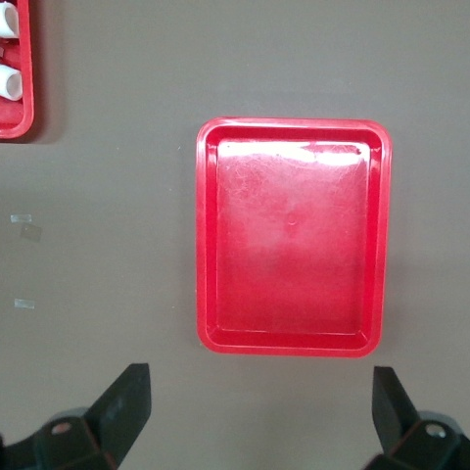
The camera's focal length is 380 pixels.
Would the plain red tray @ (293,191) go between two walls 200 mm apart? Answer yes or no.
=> No
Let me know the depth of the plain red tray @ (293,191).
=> Around 21.4 in
